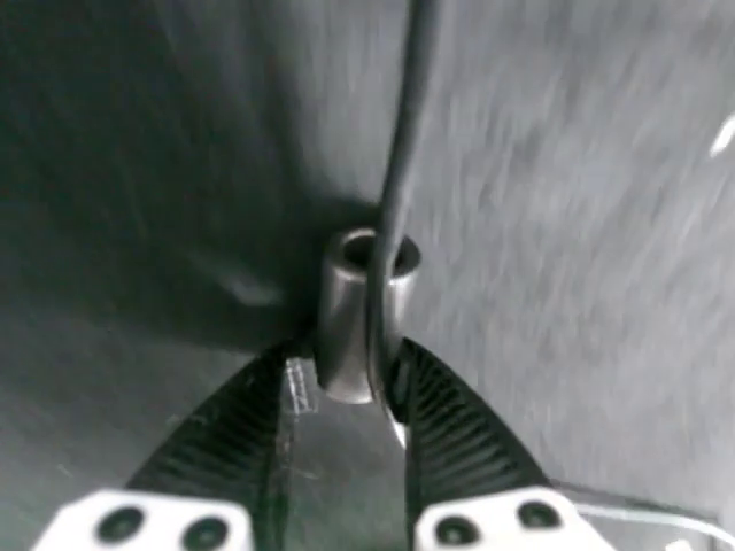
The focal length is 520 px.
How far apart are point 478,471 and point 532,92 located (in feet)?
0.235

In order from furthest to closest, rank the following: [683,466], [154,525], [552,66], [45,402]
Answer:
[683,466] > [45,402] > [552,66] > [154,525]

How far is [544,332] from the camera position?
150 mm

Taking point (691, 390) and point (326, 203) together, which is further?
point (691, 390)

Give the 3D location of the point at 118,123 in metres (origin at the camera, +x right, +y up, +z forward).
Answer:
(-0.050, 0.029, 0.100)

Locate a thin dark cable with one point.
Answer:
[396, 139]

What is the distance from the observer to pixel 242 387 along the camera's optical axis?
10.6 centimetres

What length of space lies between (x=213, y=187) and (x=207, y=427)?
5.0 cm

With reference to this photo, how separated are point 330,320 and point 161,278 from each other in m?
0.043

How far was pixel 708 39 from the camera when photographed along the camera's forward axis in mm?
99

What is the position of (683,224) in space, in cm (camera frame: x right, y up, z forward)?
(7.6, 1.3, 13.0)

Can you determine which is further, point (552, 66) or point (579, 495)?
point (579, 495)

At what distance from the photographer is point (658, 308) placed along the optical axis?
150 millimetres

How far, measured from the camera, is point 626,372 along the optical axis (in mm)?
169

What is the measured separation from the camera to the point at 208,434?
93mm

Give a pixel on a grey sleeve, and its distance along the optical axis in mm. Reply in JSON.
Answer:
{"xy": [350, 300], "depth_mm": 109}

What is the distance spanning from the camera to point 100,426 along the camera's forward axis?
0.156m

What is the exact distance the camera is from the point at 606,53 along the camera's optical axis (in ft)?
0.325

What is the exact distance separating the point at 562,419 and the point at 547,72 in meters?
0.125
